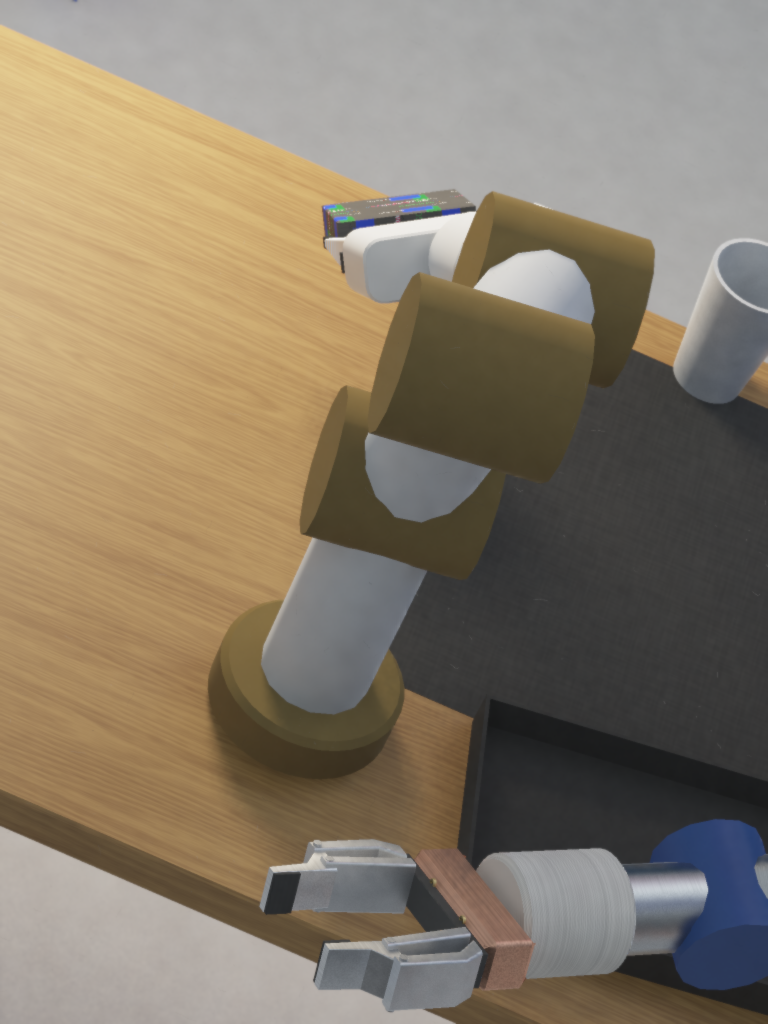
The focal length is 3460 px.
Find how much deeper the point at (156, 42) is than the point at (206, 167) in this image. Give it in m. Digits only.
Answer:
1.22
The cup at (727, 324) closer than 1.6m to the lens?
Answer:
No
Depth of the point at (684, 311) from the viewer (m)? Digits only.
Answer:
3.51
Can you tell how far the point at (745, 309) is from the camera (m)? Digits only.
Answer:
2.24
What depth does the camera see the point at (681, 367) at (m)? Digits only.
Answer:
2.31
